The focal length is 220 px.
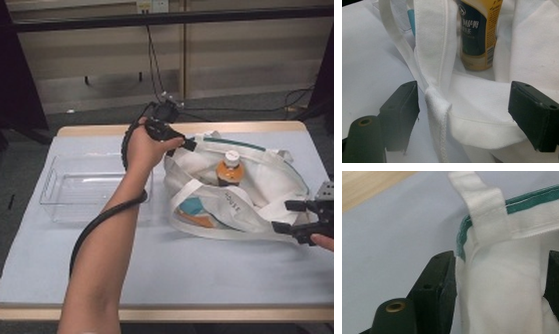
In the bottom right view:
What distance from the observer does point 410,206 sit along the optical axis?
26.4cm

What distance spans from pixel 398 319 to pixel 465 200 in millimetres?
91

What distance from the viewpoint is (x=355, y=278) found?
0.23 m

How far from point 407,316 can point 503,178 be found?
10.56 inches

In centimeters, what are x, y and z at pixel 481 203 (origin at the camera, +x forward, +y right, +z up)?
(13.3, 1.9, 3.0)

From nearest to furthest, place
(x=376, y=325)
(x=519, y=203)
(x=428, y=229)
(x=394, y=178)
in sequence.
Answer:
1. (x=376, y=325)
2. (x=519, y=203)
3. (x=428, y=229)
4. (x=394, y=178)

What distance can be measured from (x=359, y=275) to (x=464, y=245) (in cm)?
13.2

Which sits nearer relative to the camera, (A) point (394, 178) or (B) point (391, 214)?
(B) point (391, 214)

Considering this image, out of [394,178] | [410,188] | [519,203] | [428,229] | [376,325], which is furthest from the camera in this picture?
[394,178]

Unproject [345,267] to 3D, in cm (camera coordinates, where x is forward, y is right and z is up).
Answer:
(23.1, -10.2, -1.6)

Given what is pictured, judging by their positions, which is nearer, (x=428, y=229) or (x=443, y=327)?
(x=443, y=327)

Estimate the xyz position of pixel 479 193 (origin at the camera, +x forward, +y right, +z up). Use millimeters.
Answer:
(136, 18, 37)

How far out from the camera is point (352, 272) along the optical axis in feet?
0.75

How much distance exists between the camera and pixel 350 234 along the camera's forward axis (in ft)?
0.81

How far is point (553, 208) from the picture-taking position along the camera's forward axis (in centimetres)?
13.6

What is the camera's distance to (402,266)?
23.4 centimetres

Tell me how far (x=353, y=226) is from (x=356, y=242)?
0.02 m

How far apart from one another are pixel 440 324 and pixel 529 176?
0.28 meters

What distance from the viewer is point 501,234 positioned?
0.14 meters

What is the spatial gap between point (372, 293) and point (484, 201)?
0.483 feet

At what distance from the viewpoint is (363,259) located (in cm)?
23.5

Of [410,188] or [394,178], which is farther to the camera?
[394,178]

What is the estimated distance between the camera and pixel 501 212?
0.14 meters
